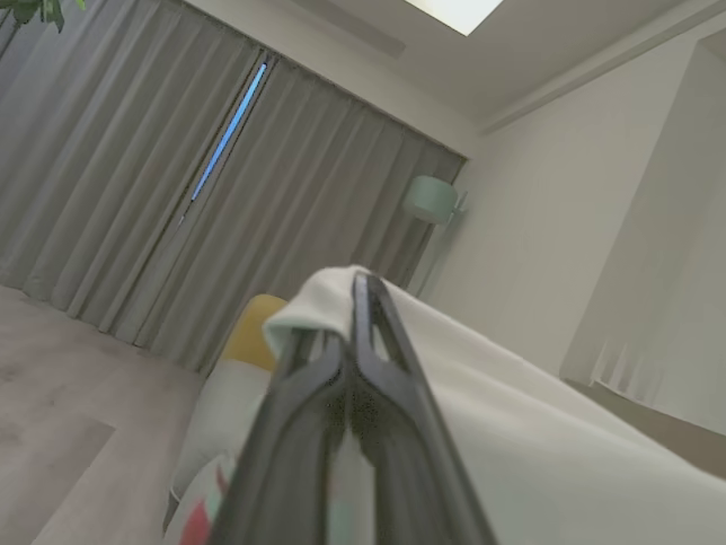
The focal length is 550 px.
In camera coordinates, the surface at 96,323 has a depth of 3.25 m.
In this photo, of the surface at 81,95 and the surface at 480,5, the one closer to the camera is the surface at 480,5.
In this image, the depth of the surface at 221,45 is roughly 3.39 m.
The camera is separated from the surface at 291,248 by 3.51 m.
The estimated depth of the surface at 406,96 from the camera is 3.60 m.
The direct distance between the surface at 221,45 and the surface at 403,58 works out to 1.15 m.
From the lens, the surface at 403,58 is about 3.37 m away.
In the real scene, the surface at 480,5 and the surface at 291,248 are separated by 1.77 m, point to point.
